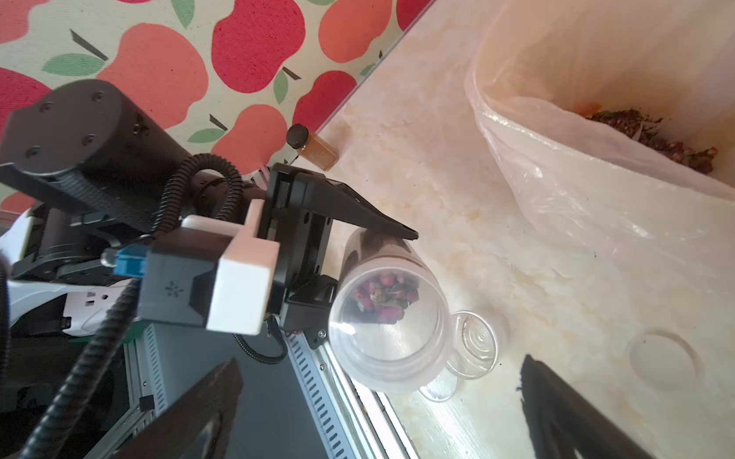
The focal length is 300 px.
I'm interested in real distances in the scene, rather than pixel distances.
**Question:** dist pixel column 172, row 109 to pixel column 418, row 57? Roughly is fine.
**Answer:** Pixel column 418, row 57 lies at a distance from pixel column 172, row 109 of about 47cm.

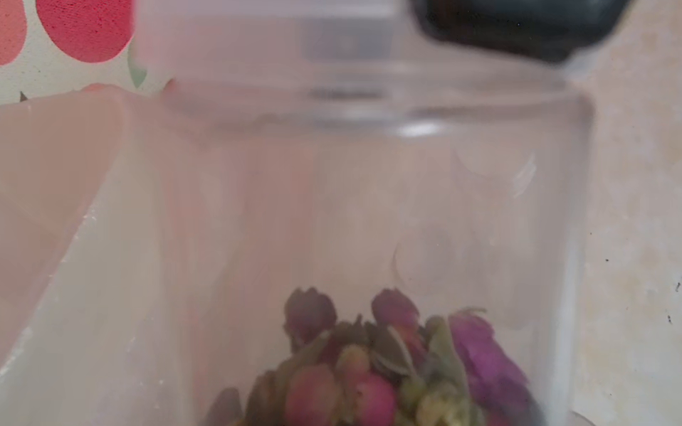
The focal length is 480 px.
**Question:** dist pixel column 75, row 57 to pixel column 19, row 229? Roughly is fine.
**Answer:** Pixel column 19, row 229 lies at a distance from pixel column 75, row 57 of about 33cm.

